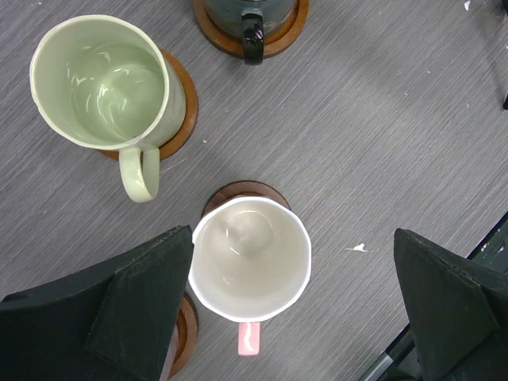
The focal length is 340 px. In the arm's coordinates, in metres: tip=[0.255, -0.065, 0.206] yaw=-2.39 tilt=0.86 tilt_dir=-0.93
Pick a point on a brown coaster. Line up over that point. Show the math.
Brown coaster: at (175, 143)
Where the gripper would land: (279, 217)
Error right in the picture ≈ -0.089 m
Error up in the picture ≈ 0.060 m
Picture right, in the arm's axes = (cos(yaw), sin(yaw)) = (cos(-2.39), sin(-2.39)) = (-0.731, -0.683)
Picture up, in the arm's axes = (-sin(yaw), cos(yaw)) = (0.683, -0.731)
Move = error right × picture right + error up × picture up = -0.089 × (-0.731, -0.683) + 0.060 × (0.683, -0.731) = (0.106, 0.017) m
Goal = tip + move = (0.255, -0.065) + (0.106, 0.017) = (0.361, -0.048) m
Length of the move = √(0.106² + 0.017²) = 0.107 m
Lined up already (within 0.02 m)? 0.107 ≥ 0.02, so no
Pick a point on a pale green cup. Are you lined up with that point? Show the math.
Pale green cup: at (107, 89)
Where the gripper would land: (279, 217)
Error right in the picture ≈ -0.144 m
Error up in the picture ≈ 0.106 m
Picture right, in the arm's axes = (cos(yaw), sin(yaw)) = (cos(-2.39), sin(-2.39)) = (-0.731, -0.683)
Picture up, in the arm's axes = (-sin(yaw), cos(yaw)) = (0.683, -0.731)
Move = error right × picture right + error up × picture up = -0.144 × (-0.731, -0.683) + 0.106 × (0.683, -0.731) = (0.178, 0.021) m
Goal = tip + move = (0.255, -0.065) + (0.178, 0.021) = (0.433, -0.044) m
Length of the move = √(0.178² + 0.021²) = 0.179 m
Lined up (within 0.02 m)? 0.179 ≥ 0.02, so no
